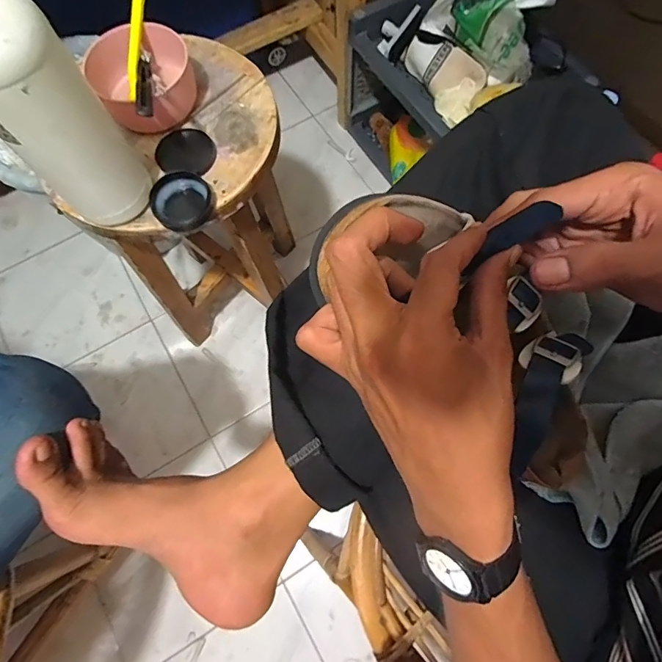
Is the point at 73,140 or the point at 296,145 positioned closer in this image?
the point at 73,140

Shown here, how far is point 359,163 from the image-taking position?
3.513 ft

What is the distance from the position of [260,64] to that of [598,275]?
1213mm

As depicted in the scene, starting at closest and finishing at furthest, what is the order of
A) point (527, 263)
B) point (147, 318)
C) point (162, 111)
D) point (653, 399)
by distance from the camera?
point (527, 263), point (653, 399), point (162, 111), point (147, 318)

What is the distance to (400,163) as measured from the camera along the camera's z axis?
977 mm

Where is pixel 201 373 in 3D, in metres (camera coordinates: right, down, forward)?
(-0.273, 0.089, 0.900)

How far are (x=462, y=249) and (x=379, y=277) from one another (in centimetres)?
4.4

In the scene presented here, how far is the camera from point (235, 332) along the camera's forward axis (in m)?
0.933

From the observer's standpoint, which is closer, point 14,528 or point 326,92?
point 14,528

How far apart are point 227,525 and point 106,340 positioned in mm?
746

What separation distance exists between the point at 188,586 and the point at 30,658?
0.608 metres

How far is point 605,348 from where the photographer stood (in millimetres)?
346

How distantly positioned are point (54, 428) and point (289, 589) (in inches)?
23.38

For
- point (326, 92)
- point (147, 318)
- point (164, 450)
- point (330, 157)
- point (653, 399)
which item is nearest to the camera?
point (653, 399)

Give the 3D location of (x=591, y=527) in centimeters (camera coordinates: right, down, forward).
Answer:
(19.0, 14.3, 31.1)

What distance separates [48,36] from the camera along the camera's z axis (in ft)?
1.007

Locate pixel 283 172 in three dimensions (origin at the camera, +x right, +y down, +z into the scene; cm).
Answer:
(-10.5, -35.3, 94.9)

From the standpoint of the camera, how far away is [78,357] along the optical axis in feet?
3.011

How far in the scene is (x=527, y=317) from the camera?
0.773 feet

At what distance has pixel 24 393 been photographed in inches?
13.64

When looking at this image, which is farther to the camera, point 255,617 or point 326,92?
point 326,92

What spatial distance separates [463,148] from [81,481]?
16.26 inches

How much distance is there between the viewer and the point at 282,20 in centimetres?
99.0
